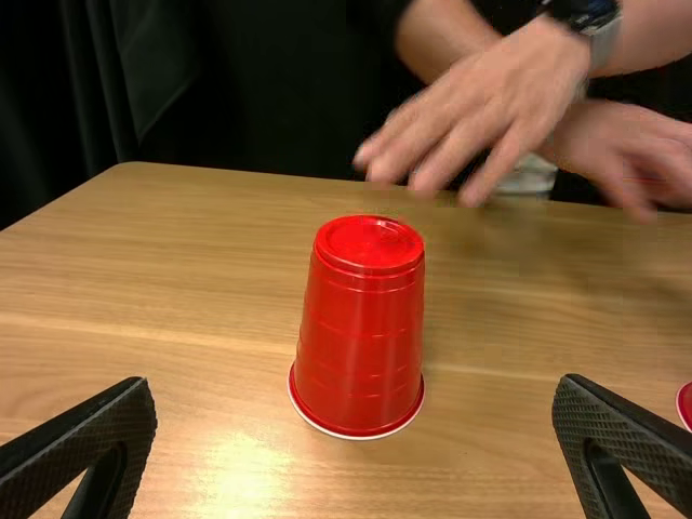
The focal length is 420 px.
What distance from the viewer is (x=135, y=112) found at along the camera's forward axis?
1.962 ft

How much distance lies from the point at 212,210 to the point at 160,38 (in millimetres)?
244

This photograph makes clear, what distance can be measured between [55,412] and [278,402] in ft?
0.447

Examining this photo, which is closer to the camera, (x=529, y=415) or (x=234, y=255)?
(x=529, y=415)

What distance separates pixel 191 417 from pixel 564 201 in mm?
596

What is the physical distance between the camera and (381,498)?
0.226 m

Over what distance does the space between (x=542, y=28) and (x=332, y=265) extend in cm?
23.4

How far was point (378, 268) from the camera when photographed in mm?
216

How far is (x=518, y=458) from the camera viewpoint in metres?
0.252

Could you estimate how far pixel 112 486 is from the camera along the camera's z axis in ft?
0.222

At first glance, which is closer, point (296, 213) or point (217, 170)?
point (296, 213)

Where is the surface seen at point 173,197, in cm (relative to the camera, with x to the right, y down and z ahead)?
(-22.2, -7.6, 53.1)

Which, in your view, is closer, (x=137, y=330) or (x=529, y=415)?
(x=529, y=415)

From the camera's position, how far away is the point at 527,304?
0.387 metres

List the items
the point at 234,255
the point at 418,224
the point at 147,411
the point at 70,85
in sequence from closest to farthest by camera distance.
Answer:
the point at 147,411 → the point at 234,255 → the point at 418,224 → the point at 70,85

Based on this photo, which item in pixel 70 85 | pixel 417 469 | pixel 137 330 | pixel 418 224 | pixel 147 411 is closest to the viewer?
pixel 147 411

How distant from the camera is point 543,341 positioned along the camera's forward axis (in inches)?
13.58

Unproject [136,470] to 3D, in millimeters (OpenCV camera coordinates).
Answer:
(-38, 38, 75)

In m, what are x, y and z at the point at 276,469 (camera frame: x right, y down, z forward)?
(-0.041, 0.120, 0.237)

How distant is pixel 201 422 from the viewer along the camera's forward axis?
0.260 meters

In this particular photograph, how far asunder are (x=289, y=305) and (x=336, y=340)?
0.458ft

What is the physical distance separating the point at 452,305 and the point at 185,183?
398mm

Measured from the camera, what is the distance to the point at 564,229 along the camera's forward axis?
527 millimetres
